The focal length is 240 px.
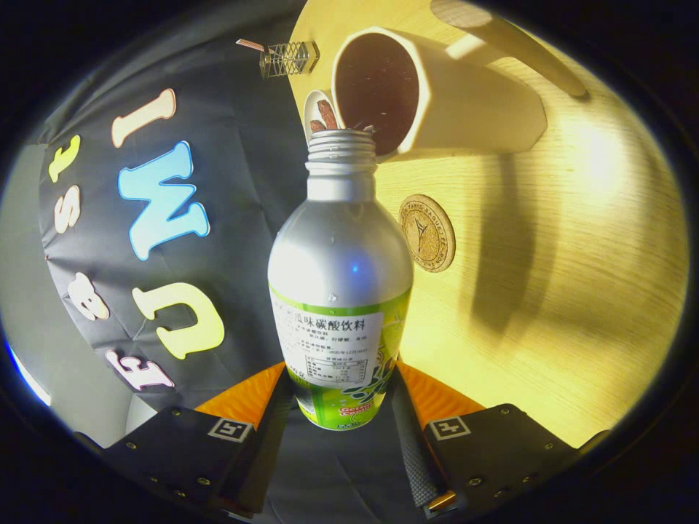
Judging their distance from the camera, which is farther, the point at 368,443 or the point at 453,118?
the point at 368,443

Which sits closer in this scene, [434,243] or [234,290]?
[434,243]

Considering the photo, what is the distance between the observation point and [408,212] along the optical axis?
258 millimetres

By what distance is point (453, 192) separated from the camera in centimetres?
18.6

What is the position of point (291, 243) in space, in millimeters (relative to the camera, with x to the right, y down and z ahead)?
(-20, -8, 81)

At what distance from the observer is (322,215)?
8.2 cm

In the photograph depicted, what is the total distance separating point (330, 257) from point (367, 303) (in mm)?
22

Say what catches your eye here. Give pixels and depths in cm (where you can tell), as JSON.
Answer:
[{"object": "white cup", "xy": [451, 98]}, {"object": "wooden table", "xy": [582, 291]}, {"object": "small white dish", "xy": [314, 113]}, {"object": "silver bottle", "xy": [341, 255], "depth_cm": 7.7}, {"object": "round cork coaster", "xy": [427, 233], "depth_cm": 23.9}]

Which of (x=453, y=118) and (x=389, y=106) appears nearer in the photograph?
(x=453, y=118)

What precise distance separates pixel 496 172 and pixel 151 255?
830 millimetres

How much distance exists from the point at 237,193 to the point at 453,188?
0.582m

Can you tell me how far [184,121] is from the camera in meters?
0.468

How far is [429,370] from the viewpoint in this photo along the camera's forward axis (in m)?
0.346

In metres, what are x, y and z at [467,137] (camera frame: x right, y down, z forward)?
(0.051, -0.062, 0.079)

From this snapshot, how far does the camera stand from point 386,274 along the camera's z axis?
0.081 meters

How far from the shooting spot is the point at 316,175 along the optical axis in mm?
83

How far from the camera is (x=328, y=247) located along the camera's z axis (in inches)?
3.04
